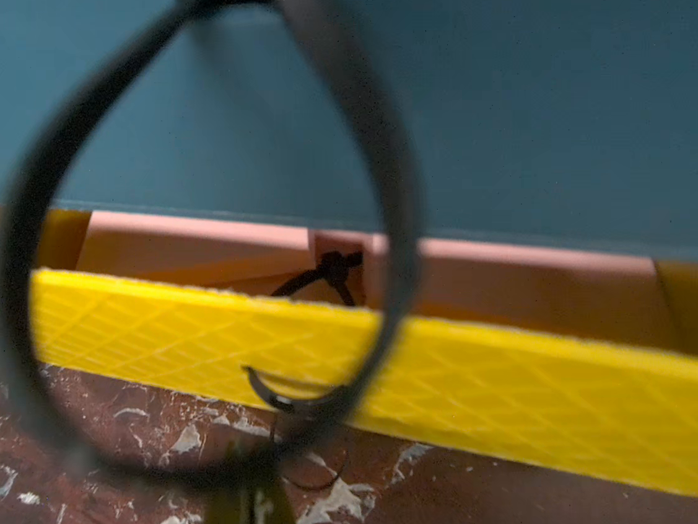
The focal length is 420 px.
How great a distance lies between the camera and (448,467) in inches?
7.83

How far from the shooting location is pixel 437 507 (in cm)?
19.2

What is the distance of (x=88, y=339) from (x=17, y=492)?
0.119 m

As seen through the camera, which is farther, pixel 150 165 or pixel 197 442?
pixel 197 442

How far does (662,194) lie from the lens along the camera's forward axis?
0.060 meters

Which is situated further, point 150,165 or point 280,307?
point 280,307

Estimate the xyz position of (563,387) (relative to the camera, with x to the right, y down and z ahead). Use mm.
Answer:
(40, 22, 98)

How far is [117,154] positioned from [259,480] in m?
0.062

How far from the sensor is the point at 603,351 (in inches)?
3.36

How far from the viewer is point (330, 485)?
191 mm

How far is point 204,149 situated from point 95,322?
0.082m

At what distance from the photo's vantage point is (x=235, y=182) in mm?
62

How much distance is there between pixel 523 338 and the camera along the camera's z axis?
0.085 m

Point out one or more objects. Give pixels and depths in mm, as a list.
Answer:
- drawer (497, 380): 99 mm

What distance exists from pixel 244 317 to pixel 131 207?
0.114ft

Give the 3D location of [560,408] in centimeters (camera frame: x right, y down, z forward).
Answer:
(4.3, 2.9, 10.8)

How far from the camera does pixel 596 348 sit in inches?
3.37

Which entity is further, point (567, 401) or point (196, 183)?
point (567, 401)
